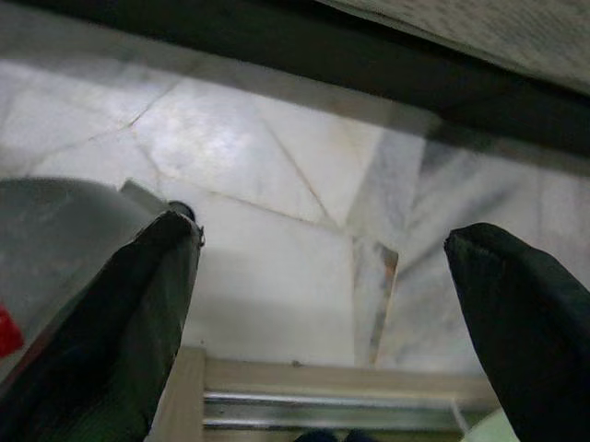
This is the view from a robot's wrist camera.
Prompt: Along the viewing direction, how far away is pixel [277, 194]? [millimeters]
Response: 627 millimeters

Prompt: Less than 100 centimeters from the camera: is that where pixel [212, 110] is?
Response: yes

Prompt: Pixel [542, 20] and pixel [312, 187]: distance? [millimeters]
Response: 373 millimeters

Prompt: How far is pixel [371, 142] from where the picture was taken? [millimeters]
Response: 660 millimeters

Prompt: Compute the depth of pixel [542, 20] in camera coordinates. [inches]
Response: 14.2 inches

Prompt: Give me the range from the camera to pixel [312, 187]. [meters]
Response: 0.638 meters

